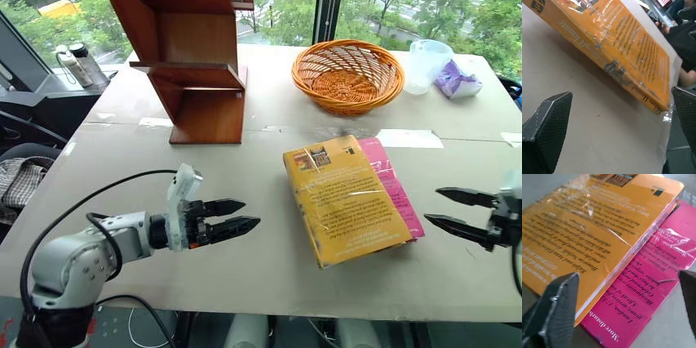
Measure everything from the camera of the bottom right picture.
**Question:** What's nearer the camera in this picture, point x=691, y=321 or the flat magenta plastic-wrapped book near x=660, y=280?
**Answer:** point x=691, y=321

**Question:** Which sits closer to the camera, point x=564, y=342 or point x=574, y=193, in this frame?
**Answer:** point x=564, y=342

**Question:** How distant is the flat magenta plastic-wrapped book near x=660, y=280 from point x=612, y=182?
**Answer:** ~14.1 cm

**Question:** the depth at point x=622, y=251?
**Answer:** ~15.9 cm

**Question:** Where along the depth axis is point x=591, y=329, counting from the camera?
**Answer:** ~14.9 cm

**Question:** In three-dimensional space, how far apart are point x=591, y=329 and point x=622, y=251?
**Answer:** ~6.9 cm

